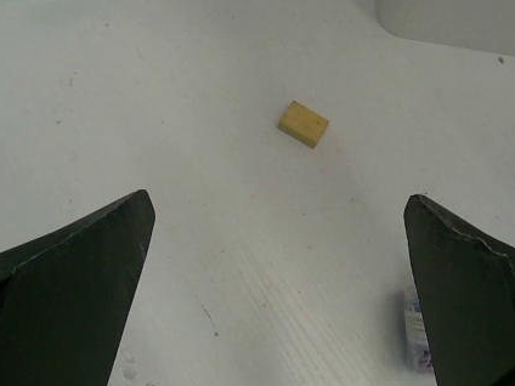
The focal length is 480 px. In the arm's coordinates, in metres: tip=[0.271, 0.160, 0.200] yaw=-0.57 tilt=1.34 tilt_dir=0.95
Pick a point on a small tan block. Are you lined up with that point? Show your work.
Small tan block: pixel (306, 126)
Where the gripper would land, going straight down: (239, 295)
Error right in the picture ~ 0.042 m
Error up in the picture ~ 0.120 m
Picture right, in the arm's axes = (cos(yaw), sin(yaw)) = (cos(-0.57), sin(-0.57)) = (0.842, -0.540)
Picture up, in the arm's axes = (-sin(yaw), cos(yaw)) = (0.540, 0.842)
Move = error right * picture right + error up * picture up = 0.042 * (0.842, -0.540) + 0.120 * (0.540, 0.842) = (0.100, 0.078) m
Target = tip + move = (0.271, 0.160) + (0.100, 0.078) = (0.371, 0.238) m
Length of the move = sqrt(0.100**2 + 0.078**2) = 0.127 m
Lined up (within 0.02 m)? 0.127 >= 0.02, so no
